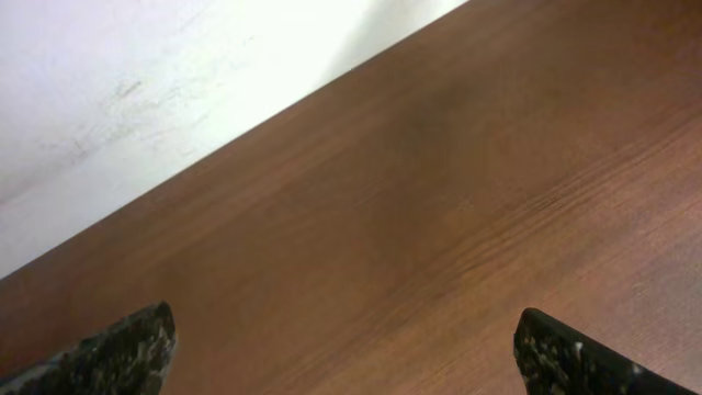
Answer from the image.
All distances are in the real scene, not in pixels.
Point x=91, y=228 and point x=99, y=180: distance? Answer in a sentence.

The distance is about 10.8 centimeters.

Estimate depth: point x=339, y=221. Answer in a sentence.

The camera is 51.4 centimeters from point x=339, y=221.

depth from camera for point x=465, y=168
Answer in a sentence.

It's 50.8 centimeters away.

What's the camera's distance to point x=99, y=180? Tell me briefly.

56.9 centimeters.

